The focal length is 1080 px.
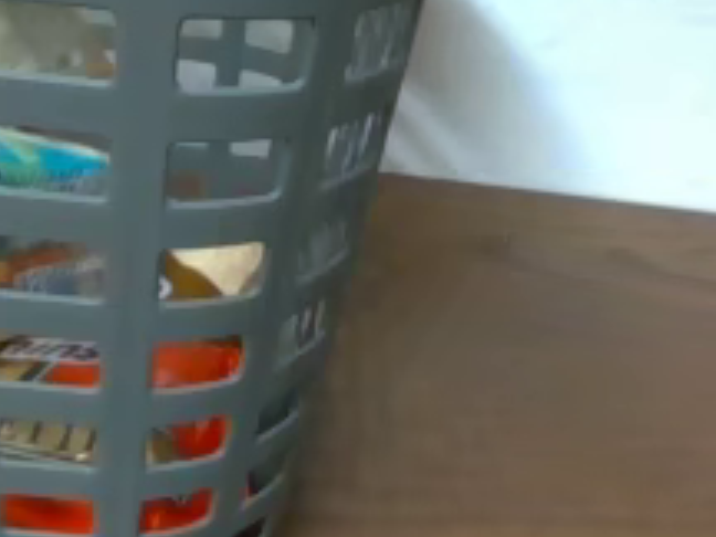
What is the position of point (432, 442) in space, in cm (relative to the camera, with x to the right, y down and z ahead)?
(2.8, 6.6, 40.7)

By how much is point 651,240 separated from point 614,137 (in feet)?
0.209

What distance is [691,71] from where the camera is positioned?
599 millimetres

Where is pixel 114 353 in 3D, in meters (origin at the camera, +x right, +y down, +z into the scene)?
(-0.049, 0.017, 0.212)

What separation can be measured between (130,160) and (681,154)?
49.0cm

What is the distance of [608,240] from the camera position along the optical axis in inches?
23.24

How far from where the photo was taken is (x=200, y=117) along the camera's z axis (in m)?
0.186

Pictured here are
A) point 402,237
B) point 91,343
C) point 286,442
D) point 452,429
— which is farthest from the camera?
point 402,237

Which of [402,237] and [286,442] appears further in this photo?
[402,237]

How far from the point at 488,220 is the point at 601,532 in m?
0.245

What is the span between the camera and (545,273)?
0.544 metres

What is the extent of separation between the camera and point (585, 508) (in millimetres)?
386

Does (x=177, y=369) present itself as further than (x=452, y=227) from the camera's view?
No

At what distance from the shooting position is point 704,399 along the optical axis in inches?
18.14

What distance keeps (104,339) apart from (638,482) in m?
0.257

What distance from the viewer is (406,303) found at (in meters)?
0.497

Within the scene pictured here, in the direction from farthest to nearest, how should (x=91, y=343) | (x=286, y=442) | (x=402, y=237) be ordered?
(x=402, y=237), (x=286, y=442), (x=91, y=343)

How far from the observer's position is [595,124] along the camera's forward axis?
614mm

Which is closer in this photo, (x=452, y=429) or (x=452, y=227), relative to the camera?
(x=452, y=429)

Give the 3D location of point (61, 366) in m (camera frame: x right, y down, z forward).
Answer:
(-0.063, 0.021, 0.222)

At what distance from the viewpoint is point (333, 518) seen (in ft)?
1.184

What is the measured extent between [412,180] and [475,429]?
23.5 cm

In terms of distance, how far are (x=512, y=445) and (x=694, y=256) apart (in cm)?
22.1
